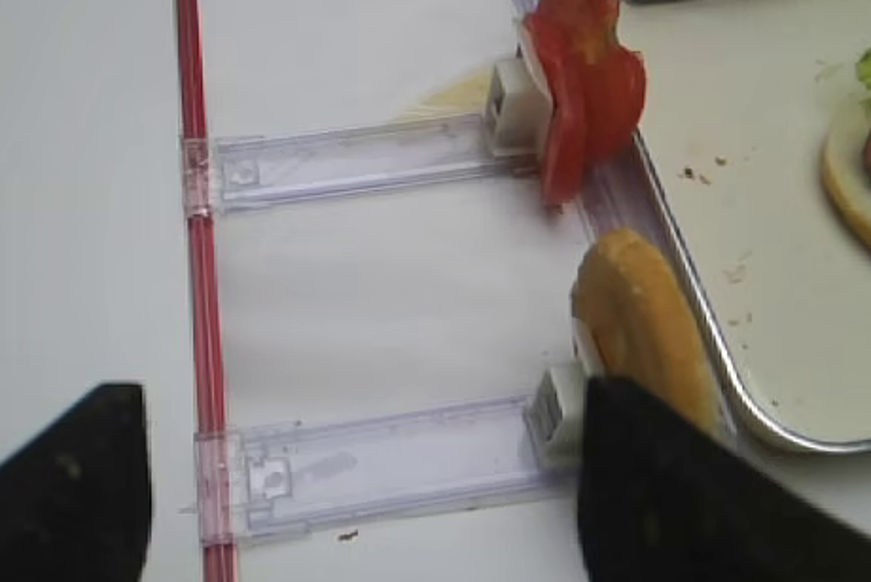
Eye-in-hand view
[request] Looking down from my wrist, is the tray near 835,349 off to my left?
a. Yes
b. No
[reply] b
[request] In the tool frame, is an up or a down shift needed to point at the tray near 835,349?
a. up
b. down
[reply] b
